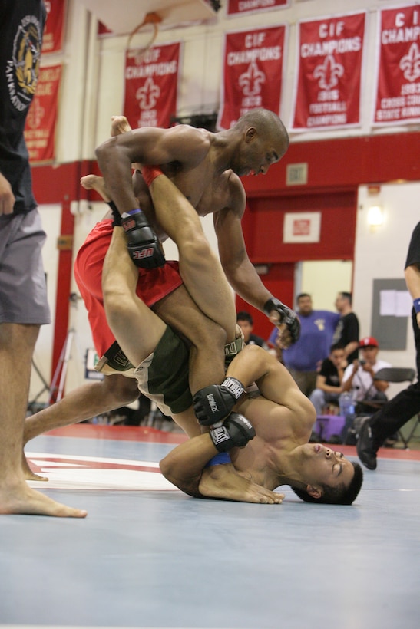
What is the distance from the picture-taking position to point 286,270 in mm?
11102

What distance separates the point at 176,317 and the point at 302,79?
28.1ft

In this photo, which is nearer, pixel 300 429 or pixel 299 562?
pixel 299 562

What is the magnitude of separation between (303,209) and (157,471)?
762cm

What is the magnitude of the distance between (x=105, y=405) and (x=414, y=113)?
7.90 m

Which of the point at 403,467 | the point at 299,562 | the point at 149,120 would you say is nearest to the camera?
the point at 299,562

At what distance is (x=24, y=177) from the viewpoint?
2029mm

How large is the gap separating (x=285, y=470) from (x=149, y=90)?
10.2 metres

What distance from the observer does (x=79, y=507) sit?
2176 mm

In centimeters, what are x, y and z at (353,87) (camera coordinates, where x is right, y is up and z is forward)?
(185, 293, 1021)

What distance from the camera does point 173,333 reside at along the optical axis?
2.69m

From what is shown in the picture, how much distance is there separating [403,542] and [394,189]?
8.57 m

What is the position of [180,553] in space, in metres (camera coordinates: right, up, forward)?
(-0.06, -0.48, 1.59)

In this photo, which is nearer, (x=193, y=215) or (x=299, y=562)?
(x=299, y=562)

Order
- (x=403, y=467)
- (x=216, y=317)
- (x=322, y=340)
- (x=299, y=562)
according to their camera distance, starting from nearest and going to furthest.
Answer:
(x=299, y=562) < (x=216, y=317) < (x=403, y=467) < (x=322, y=340)

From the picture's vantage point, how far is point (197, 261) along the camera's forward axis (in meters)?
2.68

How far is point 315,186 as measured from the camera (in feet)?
34.8

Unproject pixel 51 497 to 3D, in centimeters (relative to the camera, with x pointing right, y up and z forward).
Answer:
(-47, -55, 238)

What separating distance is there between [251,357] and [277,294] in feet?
27.5

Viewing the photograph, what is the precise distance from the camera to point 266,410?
2.75m

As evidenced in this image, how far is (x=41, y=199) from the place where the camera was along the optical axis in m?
13.0

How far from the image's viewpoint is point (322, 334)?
9.57m

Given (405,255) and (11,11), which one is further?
(405,255)
